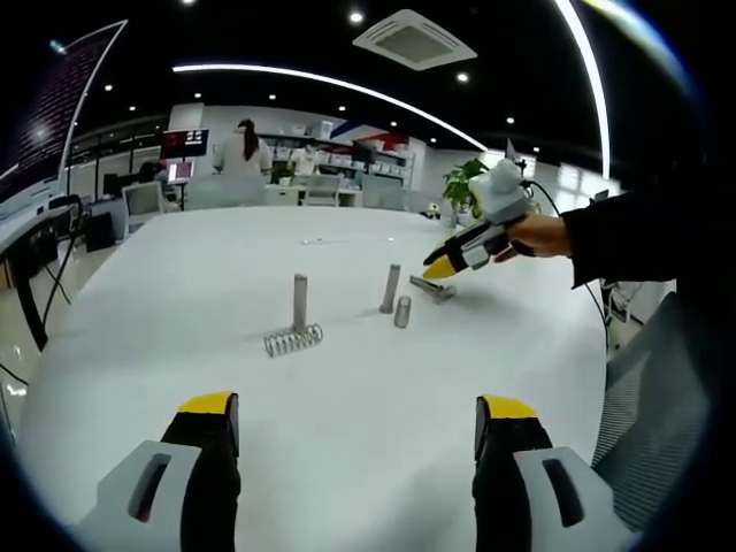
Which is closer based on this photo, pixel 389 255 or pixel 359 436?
pixel 359 436

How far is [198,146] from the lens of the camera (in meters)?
2.137

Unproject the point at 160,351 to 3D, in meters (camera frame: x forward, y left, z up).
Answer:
(0.154, 0.178, -0.058)

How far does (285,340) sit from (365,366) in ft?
0.238

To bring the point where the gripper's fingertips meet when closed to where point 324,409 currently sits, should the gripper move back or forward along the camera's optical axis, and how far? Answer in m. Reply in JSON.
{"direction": "forward", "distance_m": 0.033}

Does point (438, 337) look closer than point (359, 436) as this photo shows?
No

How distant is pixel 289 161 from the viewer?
4430mm

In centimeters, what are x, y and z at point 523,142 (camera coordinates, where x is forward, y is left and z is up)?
(389.2, -366.3, 326.6)

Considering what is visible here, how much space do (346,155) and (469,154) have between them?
3523 millimetres

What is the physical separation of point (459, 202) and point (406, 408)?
0.925m

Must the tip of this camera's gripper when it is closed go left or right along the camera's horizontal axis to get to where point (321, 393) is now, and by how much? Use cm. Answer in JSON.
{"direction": "left", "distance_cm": 3.3}

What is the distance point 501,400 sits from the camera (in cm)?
8.9

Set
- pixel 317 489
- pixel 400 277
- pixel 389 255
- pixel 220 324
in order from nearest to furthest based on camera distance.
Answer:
pixel 317 489
pixel 220 324
pixel 400 277
pixel 389 255

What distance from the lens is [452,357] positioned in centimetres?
22.0

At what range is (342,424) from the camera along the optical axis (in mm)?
139

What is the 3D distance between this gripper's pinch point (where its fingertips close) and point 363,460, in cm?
4.4

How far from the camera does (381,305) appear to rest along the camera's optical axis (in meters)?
0.288

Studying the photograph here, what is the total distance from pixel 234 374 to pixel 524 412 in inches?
7.38

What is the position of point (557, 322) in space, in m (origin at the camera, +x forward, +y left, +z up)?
(0.319, -0.338, -0.064)

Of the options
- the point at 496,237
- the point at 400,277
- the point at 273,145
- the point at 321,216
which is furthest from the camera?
the point at 273,145

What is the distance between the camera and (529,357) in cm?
22.6

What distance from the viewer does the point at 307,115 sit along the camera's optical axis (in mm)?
4738

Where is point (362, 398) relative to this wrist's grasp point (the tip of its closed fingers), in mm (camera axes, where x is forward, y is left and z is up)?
(48, 3, -23)

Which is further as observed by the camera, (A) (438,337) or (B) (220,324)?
(A) (438,337)

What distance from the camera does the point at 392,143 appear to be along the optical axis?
237.05 inches

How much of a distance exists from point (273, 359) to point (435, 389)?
13.4 cm

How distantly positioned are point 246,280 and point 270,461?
0.255m
